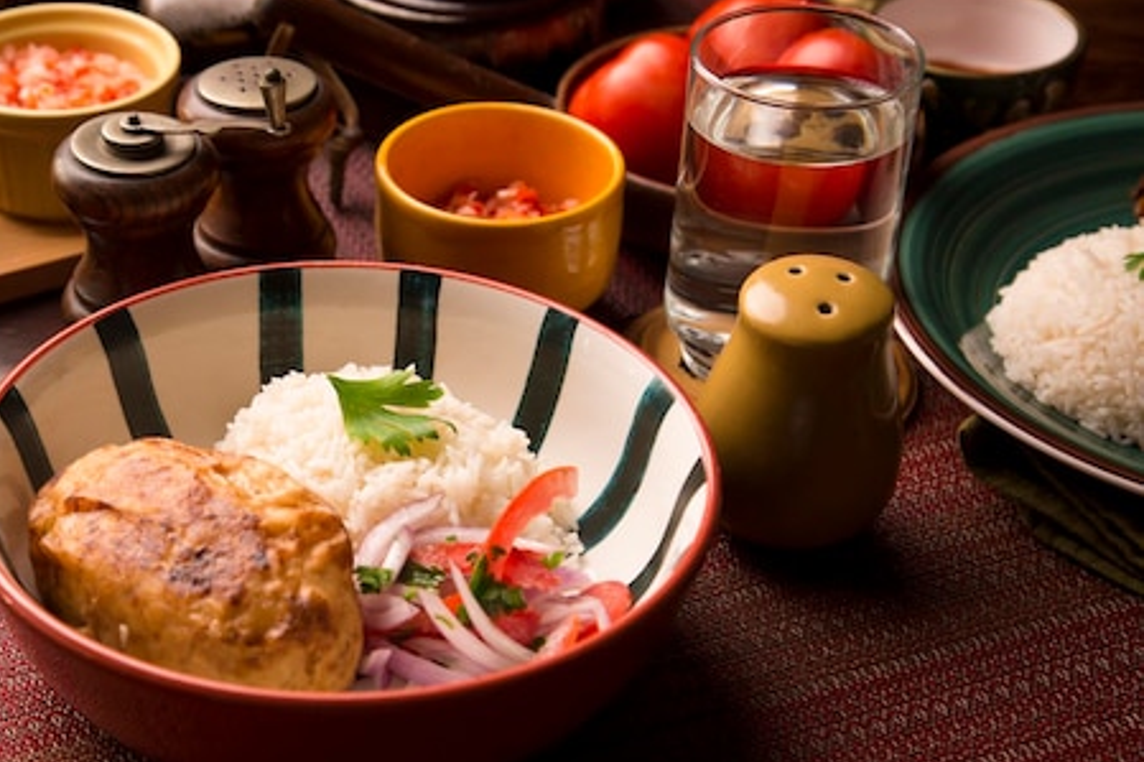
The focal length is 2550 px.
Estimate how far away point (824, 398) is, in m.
0.722
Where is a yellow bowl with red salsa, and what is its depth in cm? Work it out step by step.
Pixel: (503, 197)
Edges: (375, 166), (620, 225)
Size in pixels = sqrt((620 - 375)**2 + (225 - 166)**2) = 252 px
Actual size ~ 8.4 cm
Distance from the camera = focal length * actual size / size in pixels = 2550 * 8.4 / 252 = 85.0 cm
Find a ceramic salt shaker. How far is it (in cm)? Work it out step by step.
Pixel: (806, 403)
Edges: (796, 546), (819, 256)
Size in pixels = sqrt((819 - 796)**2 + (546 - 256)**2) = 291 px
Actual size ~ 8.3 cm
Distance from the camera = focal length * actual size / size in pixels = 2550 * 8.3 / 291 = 72.7 cm
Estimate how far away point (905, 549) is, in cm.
75.9
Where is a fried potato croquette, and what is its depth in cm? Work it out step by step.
Pixel: (200, 564)
Edges: (34, 500), (363, 633)
Size in pixels = sqrt((363 - 34)**2 + (633 - 500)**2) = 355 px
Actual size ~ 9.1 cm
Distance from the camera = focal length * actual size / size in pixels = 2550 * 9.1 / 355 = 65.4 cm
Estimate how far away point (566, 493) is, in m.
0.725
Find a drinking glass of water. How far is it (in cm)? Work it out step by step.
Pixel: (786, 156)
Edges: (681, 358), (862, 14)
Size in pixels = sqrt((862 - 681)**2 + (358 - 14)**2) = 389 px
Actual size ~ 12.2 cm
Distance from the camera = focal length * actual size / size in pixels = 2550 * 12.2 / 389 = 80.0 cm
